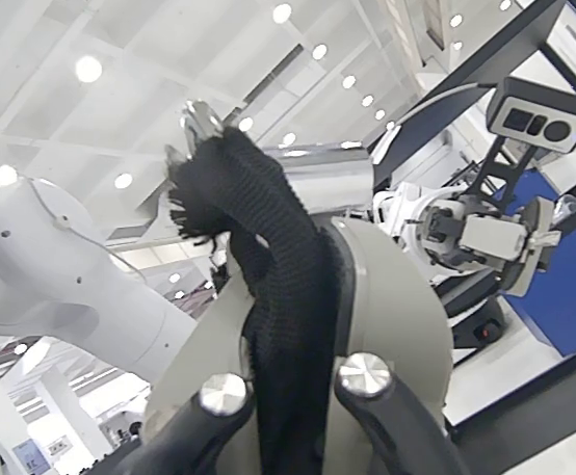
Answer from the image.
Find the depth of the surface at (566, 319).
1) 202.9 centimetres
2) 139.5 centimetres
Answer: 1
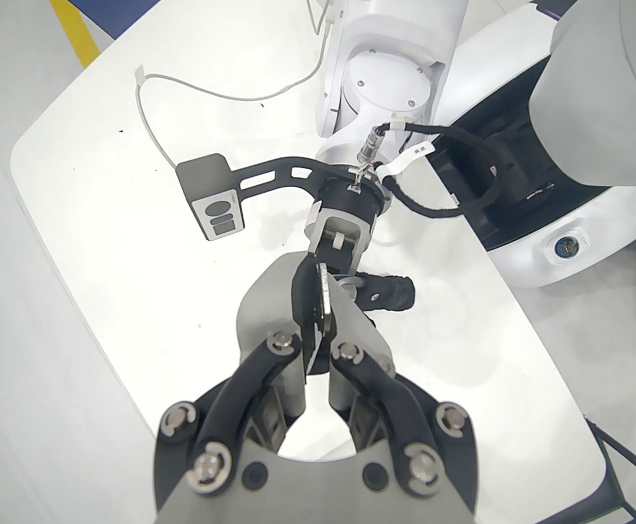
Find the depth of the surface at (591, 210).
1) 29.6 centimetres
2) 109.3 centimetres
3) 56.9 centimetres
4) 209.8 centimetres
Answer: 3
